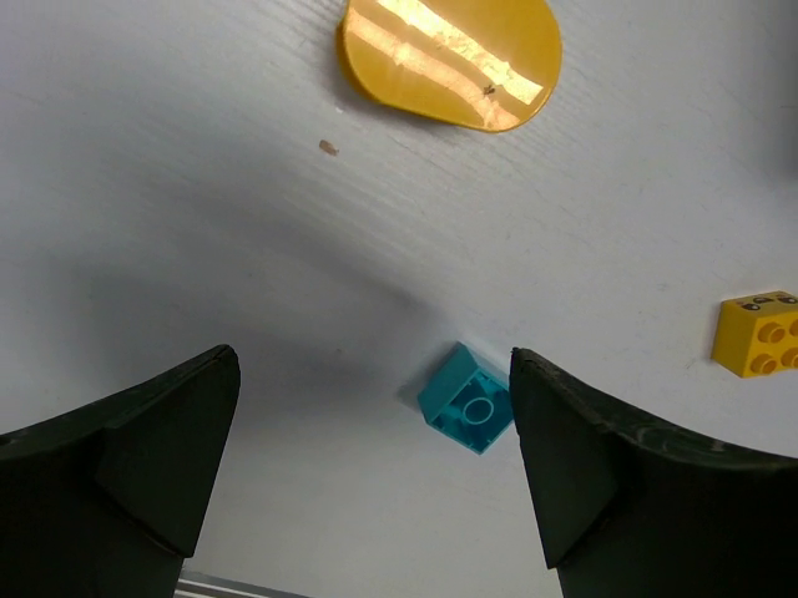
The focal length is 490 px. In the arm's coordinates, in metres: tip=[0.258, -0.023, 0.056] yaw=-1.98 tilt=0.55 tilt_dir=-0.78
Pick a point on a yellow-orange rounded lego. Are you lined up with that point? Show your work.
Yellow-orange rounded lego: pixel (466, 62)
Going straight down, the gripper lands at: (351, 302)
Gap right in the picture ≈ 0.030 m
Gap up in the picture ≈ 0.083 m
Picture right, in the arm's axes = (cos(yaw), sin(yaw)) = (cos(-1.98), sin(-1.98)) = (-0.398, -0.917)
Picture up, in the arm's axes = (-sin(yaw), cos(yaw)) = (0.917, -0.398)
Move = gap right × picture right + gap up × picture up = 0.030 × (-0.398, -0.917) + 0.083 × (0.917, -0.398) = (0.064, -0.061) m
Target = tip + move = (0.258, -0.023) + (0.064, -0.061) = (0.322, -0.084) m
Length of the move = √(0.064² + (-0.061)²) = 0.088 m
Lined up (within 0.02 m)? 0.088 ≥ 0.02, so no
